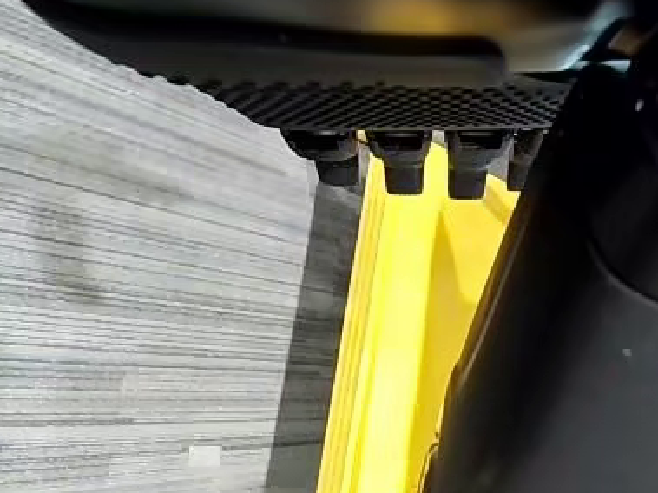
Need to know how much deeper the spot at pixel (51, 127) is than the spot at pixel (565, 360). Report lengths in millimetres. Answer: 576
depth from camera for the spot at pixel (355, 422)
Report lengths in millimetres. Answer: 627
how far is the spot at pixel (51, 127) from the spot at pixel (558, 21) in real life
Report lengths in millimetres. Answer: 681
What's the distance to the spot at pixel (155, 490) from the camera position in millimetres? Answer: 711
